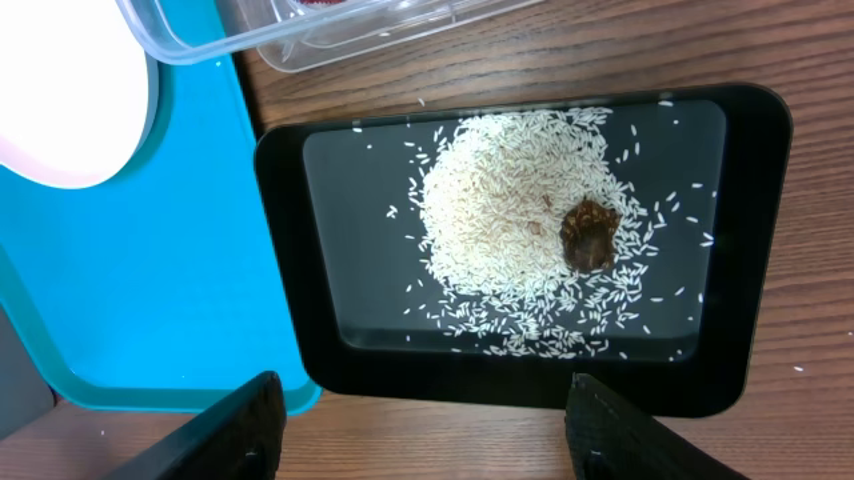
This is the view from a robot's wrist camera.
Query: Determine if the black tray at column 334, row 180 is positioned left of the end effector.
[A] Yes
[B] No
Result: A
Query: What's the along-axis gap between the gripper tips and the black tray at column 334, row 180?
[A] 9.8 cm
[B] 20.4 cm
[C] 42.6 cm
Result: B
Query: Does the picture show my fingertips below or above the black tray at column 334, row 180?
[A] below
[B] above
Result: A
